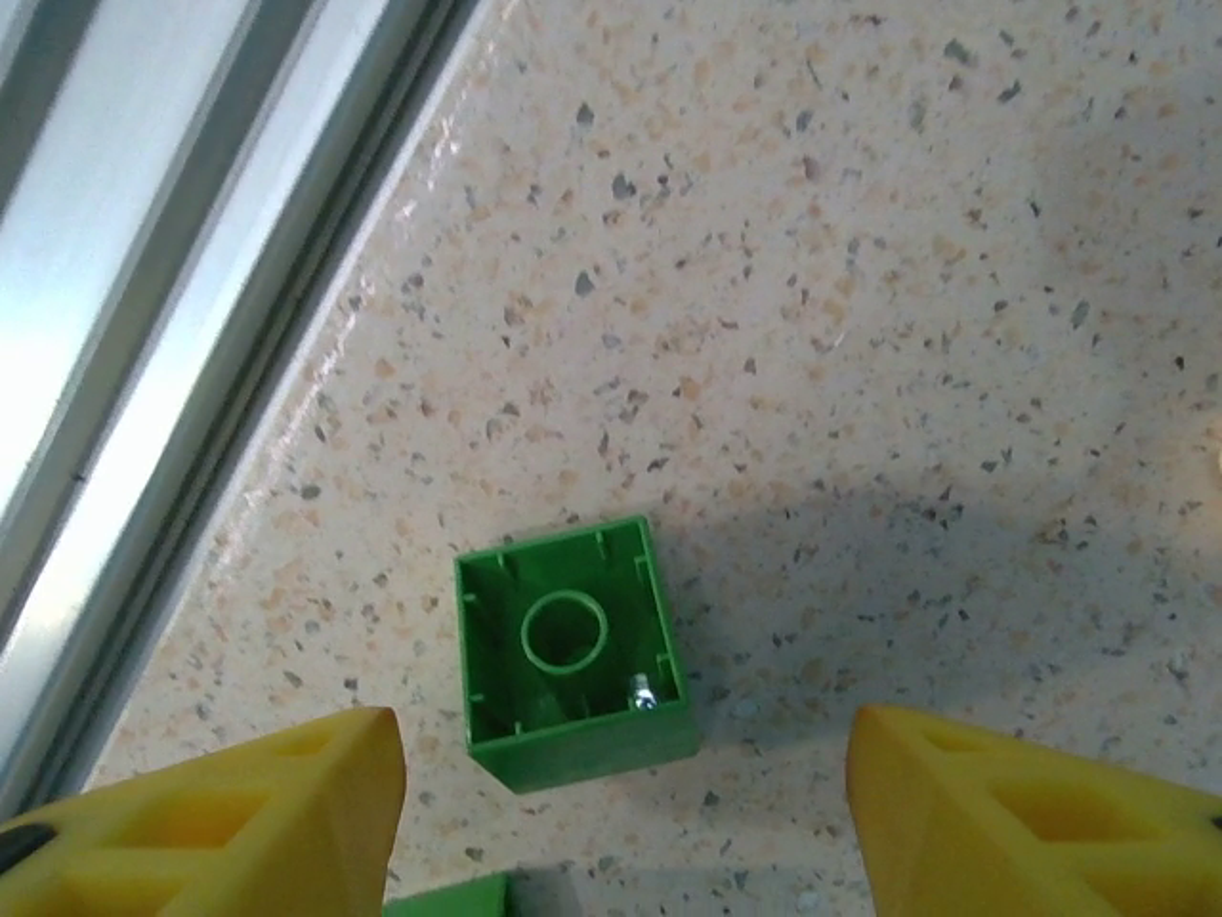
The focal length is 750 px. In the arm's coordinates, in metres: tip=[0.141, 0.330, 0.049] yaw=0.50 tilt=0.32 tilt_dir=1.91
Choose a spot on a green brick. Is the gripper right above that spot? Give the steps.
Green brick: pixel (569, 650)
Spot straight below the gripper: (617, 674)
Offset right in the image ≈ -0.008 m
Offset up in the image ≈ 0.000 m
Image right, in the arm's axes = (cos(yaw), sin(yaw)) = (cos(0.50), sin(0.50)) = (0.878, 0.479)
Image up, in the arm's axes = (-sin(yaw), cos(yaw)) = (-0.479, 0.878)
Move = offset right × image right + offset up × image up = -0.008 × (0.878, 0.479) + 0.000 × (-0.479, 0.878) = (-0.007, -0.004) m
New position = tip + move = (0.141, 0.330) + (-0.007, -0.004) = (0.134, 0.326) m
Length of the move = √((-0.007)² + (-0.004)²) = 0.008 m
Lined up (within 0.02 m)? 0.008 < 0.02, so yes
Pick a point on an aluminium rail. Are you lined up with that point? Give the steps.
Aluminium rail: pixel (172, 230)
Spot straight below the gripper: (617, 674)
Offset right in the image ≈ -0.070 m
Offset up in the image ≈ 0.068 m
Image right, in the arm's axes = (cos(yaw), sin(yaw)) = (cos(0.50), sin(0.50)) = (0.878, 0.479)
Image up, in the arm's axes = (-sin(yaw), cos(yaw)) = (-0.479, 0.878)
Move = offset right × image right + offset up × image up = -0.070 × (0.878, 0.479) + 0.068 × (-0.479, 0.878) = (-0.094, 0.026) m
New position = tip + move = (0.141, 0.330) + (-0.094, 0.026) = (0.047, 0.356) m
Length of the move = √((-0.094)² + 0.026²) = 0.098 m
Lined up (within 0.02 m)? 0.098 ≥ 0.02, so no
